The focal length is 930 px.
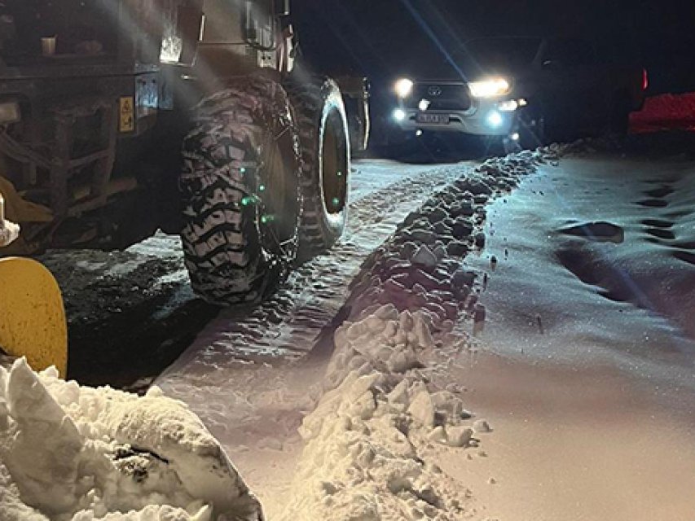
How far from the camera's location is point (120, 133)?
4518 mm

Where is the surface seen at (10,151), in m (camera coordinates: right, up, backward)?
(-1.38, 0.44, -3.81)

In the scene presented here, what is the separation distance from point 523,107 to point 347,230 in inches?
275

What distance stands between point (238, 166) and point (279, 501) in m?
2.46

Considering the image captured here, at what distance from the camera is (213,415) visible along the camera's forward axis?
391 cm

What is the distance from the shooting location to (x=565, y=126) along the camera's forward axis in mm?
15131

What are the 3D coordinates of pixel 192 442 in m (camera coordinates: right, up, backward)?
(-0.39, -0.45, -2.32)

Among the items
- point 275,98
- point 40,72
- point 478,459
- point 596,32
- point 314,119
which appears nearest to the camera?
point 478,459

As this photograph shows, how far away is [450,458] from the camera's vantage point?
329 centimetres

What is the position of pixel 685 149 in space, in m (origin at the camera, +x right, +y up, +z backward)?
(5.03, 1.65, -13.63)

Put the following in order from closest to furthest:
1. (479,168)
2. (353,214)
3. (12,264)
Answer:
(12,264)
(353,214)
(479,168)

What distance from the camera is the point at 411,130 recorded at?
14.4 metres

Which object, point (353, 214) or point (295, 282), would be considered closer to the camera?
point (295, 282)

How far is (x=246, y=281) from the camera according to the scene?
5267 mm

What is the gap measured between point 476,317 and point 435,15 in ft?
67.5

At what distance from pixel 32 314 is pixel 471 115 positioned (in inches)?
459

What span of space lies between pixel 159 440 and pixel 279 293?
143 inches

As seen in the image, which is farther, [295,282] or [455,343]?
[295,282]

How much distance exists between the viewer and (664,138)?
49.2 feet

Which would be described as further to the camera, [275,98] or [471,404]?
[275,98]

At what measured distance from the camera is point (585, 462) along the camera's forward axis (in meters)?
3.30

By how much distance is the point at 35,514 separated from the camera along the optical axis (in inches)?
80.2

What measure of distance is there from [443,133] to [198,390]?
11.0 meters
